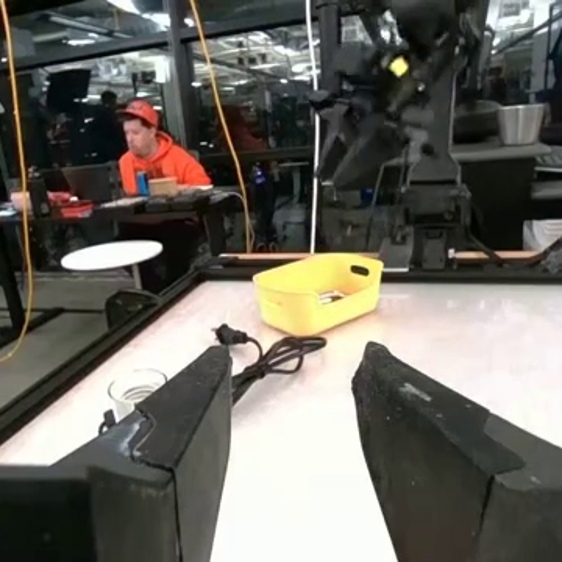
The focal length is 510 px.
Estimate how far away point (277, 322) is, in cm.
60.6
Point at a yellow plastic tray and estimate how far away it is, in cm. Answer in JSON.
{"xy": [313, 319], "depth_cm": 57.2}
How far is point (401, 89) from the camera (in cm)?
51.2
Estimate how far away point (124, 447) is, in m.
0.065
